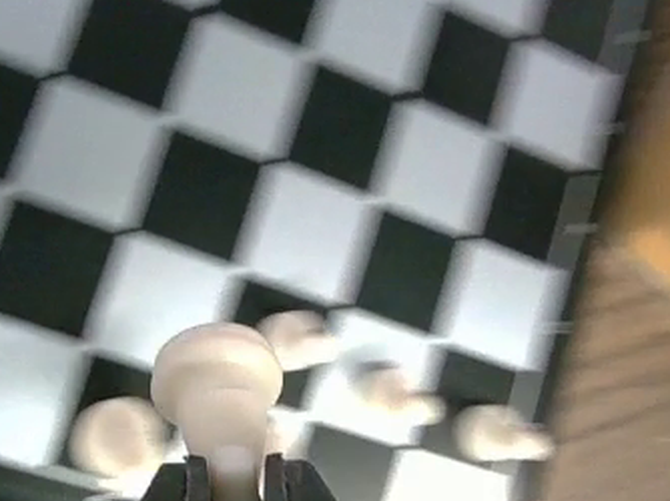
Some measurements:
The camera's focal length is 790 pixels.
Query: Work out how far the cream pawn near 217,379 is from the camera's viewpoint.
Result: about 10.0 centimetres
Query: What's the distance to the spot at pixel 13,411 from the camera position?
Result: about 19.0 centimetres
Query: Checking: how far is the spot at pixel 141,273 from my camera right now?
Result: about 20.2 centimetres
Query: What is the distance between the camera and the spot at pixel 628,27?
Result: about 26.2 centimetres
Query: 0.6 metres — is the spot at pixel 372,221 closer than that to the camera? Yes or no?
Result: yes
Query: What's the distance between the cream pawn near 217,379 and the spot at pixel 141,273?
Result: about 10.8 centimetres
